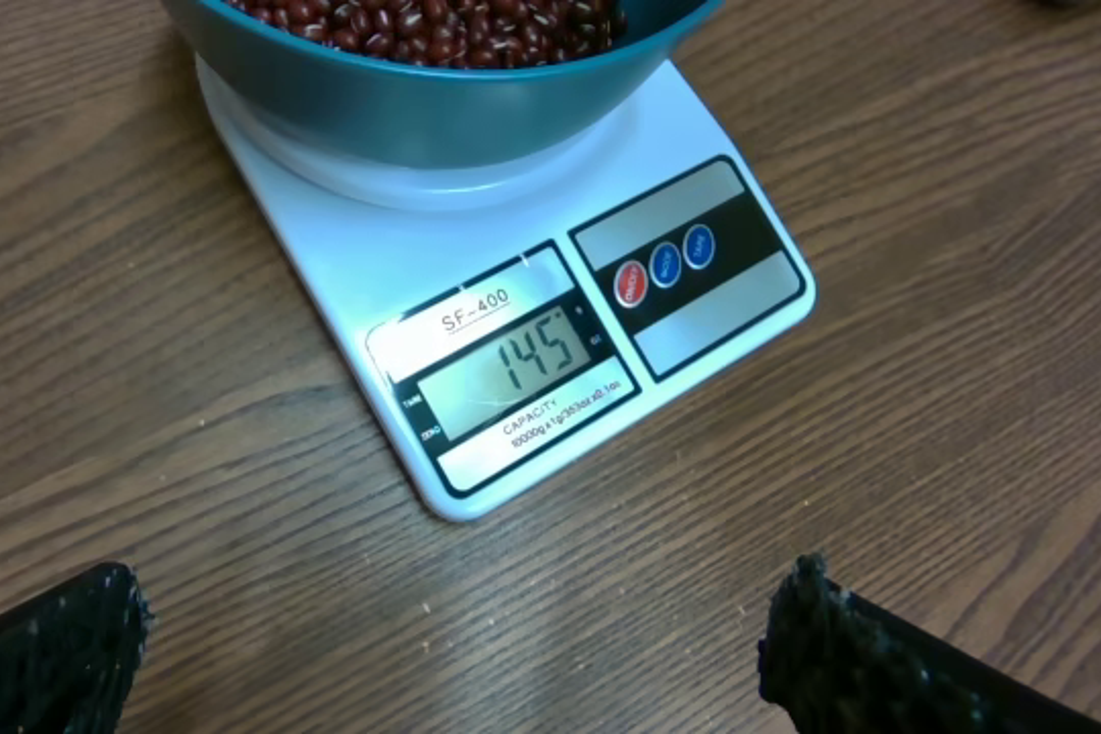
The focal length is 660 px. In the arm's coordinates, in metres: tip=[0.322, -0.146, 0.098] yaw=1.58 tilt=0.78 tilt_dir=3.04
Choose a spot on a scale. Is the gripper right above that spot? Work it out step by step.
Scale: pixel (690, 306)
Where the gripper would land: (423, 594)
Offset right in the image ~ 0.083 m
Offset up in the image ~ 0.089 m
Image right, in the arm's axes = (cos(yaw), sin(yaw)) = (cos(1.58), sin(1.58)) = (-0.009, 1.000)
Image up, in the arm's axes = (-sin(yaw), cos(yaw)) = (-1.000, -0.009)
Move = offset right * image right + offset up * image up = 0.083 * (-0.009, 1.000) + 0.089 * (-1.000, -0.009) = (-0.090, 0.082) m
Target = tip + move = (0.322, -0.146) + (-0.090, 0.082) = (0.232, -0.064) m
Distance to move = sqrt((-0.090)**2 + 0.082**2) = 0.122 m
Lined up (within 0.02 m)? 0.122 >= 0.02, so no
